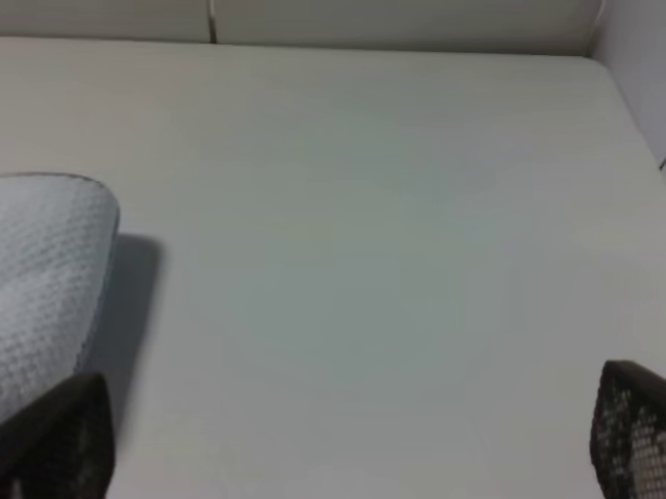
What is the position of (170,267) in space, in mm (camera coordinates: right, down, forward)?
(-121, 12, 466)

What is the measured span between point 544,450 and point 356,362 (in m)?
0.127

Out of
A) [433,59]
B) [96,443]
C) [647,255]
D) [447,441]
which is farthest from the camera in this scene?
[433,59]

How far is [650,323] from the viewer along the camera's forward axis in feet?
1.492

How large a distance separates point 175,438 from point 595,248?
0.341 meters

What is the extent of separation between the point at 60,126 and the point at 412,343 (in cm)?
36.5

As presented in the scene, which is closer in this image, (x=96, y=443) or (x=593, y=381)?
(x=96, y=443)

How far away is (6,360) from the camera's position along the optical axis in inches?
13.03

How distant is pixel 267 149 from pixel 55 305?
9.74 inches

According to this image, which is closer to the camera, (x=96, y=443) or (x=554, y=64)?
(x=96, y=443)

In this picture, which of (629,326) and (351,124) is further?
(351,124)

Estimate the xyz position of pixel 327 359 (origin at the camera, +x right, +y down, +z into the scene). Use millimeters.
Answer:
(-5, 72, 422)

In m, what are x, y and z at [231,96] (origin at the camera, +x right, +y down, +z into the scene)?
(-0.099, -0.148, 0.604)

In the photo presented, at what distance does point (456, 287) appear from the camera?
46.7 centimetres

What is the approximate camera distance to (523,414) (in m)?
0.402

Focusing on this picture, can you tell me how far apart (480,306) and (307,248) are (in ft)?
0.443

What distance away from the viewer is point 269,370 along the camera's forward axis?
0.414 meters

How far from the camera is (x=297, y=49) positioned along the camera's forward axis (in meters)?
0.667

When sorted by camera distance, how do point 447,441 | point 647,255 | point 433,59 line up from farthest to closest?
point 433,59 → point 647,255 → point 447,441

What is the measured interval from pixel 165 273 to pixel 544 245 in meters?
0.291

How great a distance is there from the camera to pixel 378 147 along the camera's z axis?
0.568 meters

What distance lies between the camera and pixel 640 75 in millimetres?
613

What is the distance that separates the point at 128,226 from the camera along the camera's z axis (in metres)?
0.491
